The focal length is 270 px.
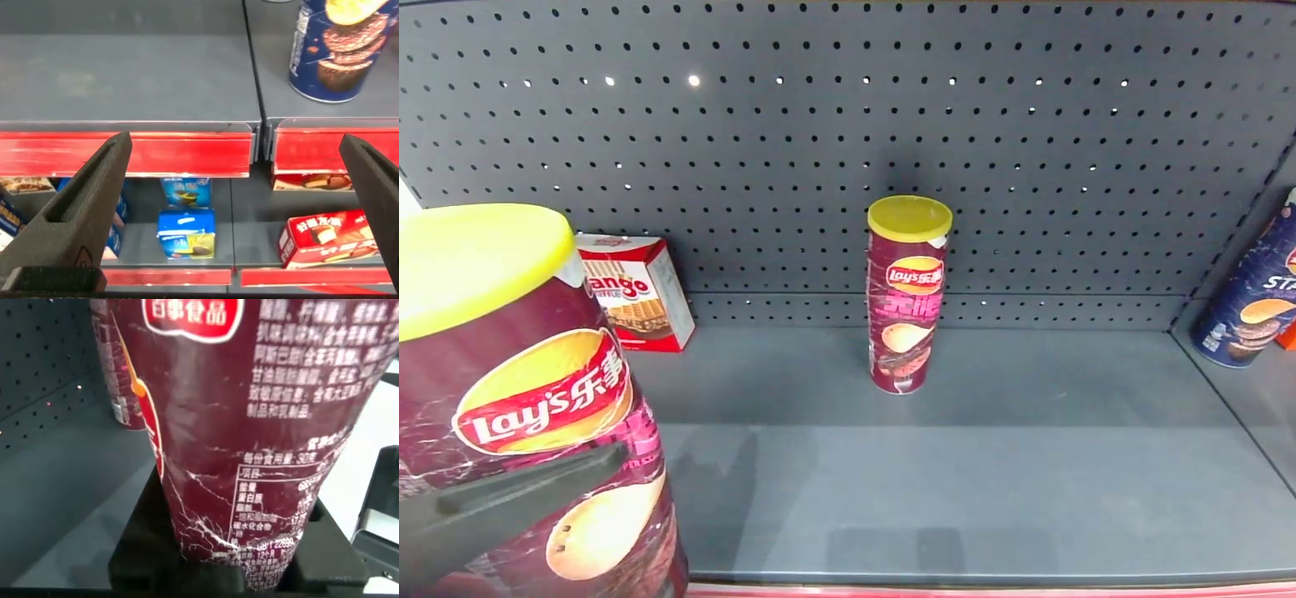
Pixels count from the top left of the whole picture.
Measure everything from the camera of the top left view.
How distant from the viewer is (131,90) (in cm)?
24.6

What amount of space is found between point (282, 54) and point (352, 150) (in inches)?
7.34

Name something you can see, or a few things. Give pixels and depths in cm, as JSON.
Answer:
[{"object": "red shelf-edge rail", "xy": [186, 153], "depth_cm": 22.4}]

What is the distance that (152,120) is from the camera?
220mm

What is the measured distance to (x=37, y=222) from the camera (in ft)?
0.247

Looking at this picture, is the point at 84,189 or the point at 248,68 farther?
the point at 248,68

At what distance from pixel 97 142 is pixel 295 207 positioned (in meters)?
0.491

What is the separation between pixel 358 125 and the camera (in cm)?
20.6

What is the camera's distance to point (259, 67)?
0.842 feet

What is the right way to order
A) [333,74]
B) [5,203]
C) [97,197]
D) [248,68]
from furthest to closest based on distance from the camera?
1. [5,203]
2. [248,68]
3. [333,74]
4. [97,197]

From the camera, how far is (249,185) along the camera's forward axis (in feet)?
2.071

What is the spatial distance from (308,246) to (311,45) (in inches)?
13.87

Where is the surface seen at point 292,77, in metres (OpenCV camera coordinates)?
(0.079, -0.061, 0.228)

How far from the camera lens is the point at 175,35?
1.002 feet

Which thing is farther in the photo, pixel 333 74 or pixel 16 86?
pixel 16 86

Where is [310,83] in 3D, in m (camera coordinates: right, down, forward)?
(0.089, -0.053, 0.214)

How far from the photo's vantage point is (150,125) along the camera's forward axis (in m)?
0.221

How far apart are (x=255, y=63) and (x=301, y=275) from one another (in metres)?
0.444
